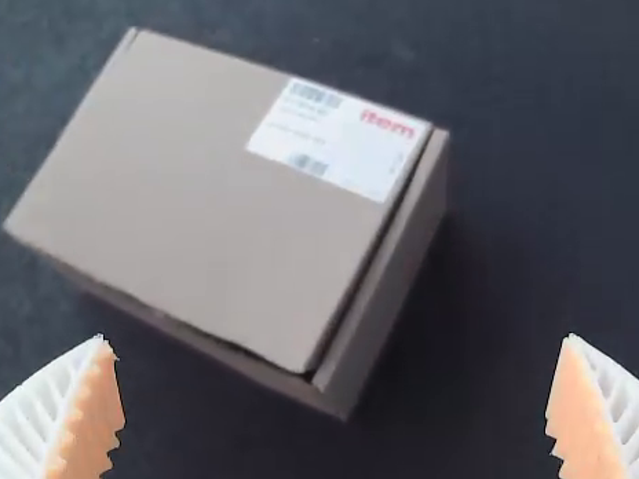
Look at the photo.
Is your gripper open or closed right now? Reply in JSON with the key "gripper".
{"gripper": "open"}
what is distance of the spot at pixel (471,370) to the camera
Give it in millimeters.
379
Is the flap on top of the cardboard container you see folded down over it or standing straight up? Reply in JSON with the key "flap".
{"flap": "folded down"}
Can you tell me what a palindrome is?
A palindrome is a word or phrase that reads the same forwards and backwards, such as "level".
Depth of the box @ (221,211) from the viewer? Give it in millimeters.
321
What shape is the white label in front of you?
The white label is rectangular.
